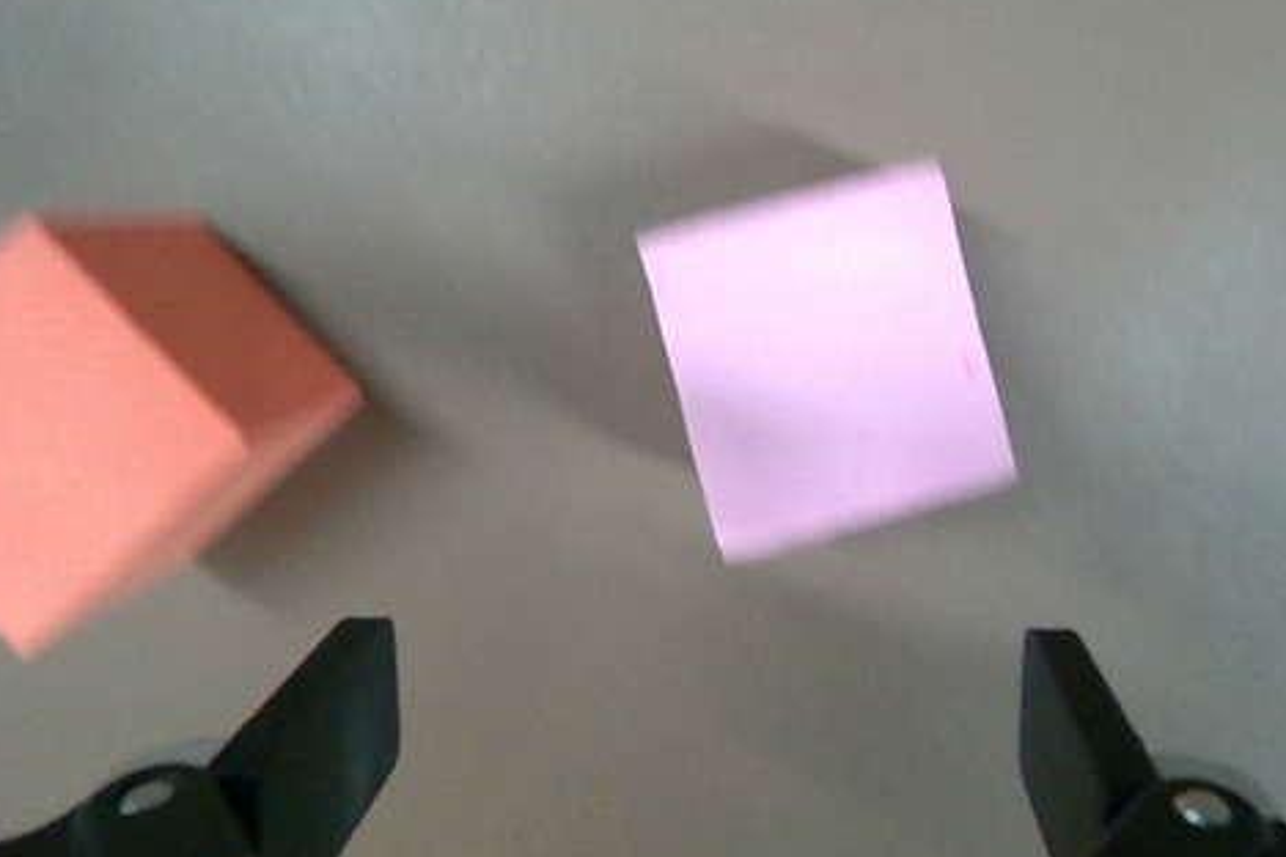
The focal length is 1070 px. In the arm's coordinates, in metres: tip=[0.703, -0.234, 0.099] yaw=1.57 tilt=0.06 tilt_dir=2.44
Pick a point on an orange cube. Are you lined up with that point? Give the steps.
Orange cube: at (83, 418)
Spot straight below the gripper: (721, 513)
Gap right in the image ≈ -0.121 m
Gap up in the image ≈ 0.036 m
Image right, in the arm's axes = (cos(yaw), sin(yaw)) = (cos(1.57), sin(1.57)) = (0.001, 1.000)
Image up, in the arm's axes = (-sin(yaw), cos(yaw)) = (-1.000, 0.001)
Move = gap right * image right + gap up * image up = -0.121 * (0.001, 1.000) + 0.036 * (-1.000, 0.001) = (-0.036, -0.121) m
Goal = tip + move = (0.703, -0.234) + (-0.036, -0.121) = (0.667, -0.355) m
Distance to move = sqrt((-0.036)^2 + (-0.121)^2) = 0.126 m
Lined up (within 0.02 m)? 0.126 >= 0.02, so no
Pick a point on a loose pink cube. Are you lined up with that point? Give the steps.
Loose pink cube: at (828, 355)
Spot straight below the gripper: (721, 513)
Gap right in the image ≈ 0.022 m
Gap up in the image ≈ 0.046 m
Image right, in the arm's axes = (cos(yaw), sin(yaw)) = (cos(1.57), sin(1.57)) = (0.001, 1.000)
Image up, in the arm's axes = (-sin(yaw), cos(yaw)) = (-1.000, 0.001)
Move = gap right * image right + gap up * image up = 0.022 * (0.001, 1.000) + 0.046 * (-1.000, 0.001) = (-0.046, 0.022) m
Goal = tip + move = (0.703, -0.234) + (-0.046, 0.022) = (0.657, -0.212) m
Distance to move = sqrt((-0.046)^2 + 0.022^2) = 0.051 m
Lined up (within 0.02 m)? 0.051 >= 0.02, so no
